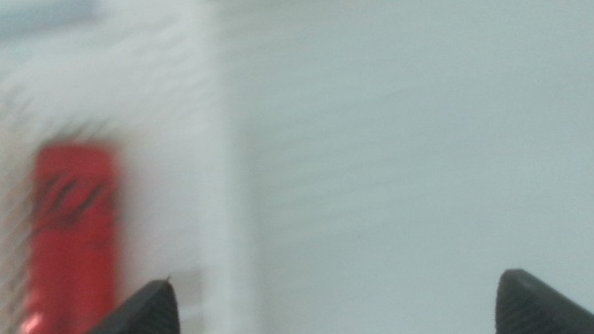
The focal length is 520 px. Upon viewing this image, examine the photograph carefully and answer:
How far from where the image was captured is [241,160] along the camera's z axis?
1.335 ft

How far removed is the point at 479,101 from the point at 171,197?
0.806 ft

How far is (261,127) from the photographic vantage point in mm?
415

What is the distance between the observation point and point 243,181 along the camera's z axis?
401 mm

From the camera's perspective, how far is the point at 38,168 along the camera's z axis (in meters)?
0.366

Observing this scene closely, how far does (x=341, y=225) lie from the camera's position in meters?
0.381

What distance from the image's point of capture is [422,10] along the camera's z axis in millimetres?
426

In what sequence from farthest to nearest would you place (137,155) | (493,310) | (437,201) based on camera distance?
(137,155) → (437,201) → (493,310)

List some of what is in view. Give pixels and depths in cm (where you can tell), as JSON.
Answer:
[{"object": "can", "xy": [69, 243], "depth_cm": 34.8}, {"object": "bin", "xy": [211, 204]}]

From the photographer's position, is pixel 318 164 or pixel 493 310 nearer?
pixel 493 310

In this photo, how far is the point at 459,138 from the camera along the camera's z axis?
1.273ft

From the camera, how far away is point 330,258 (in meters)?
0.375

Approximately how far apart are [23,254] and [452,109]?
0.319 m

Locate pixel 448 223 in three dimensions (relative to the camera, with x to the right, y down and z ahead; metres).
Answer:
(0.109, 0.041, 0.370)

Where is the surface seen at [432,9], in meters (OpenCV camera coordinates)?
(0.111, -0.129, 0.425)

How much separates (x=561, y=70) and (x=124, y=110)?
34.0 cm

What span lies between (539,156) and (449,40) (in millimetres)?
115

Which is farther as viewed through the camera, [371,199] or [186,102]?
[186,102]
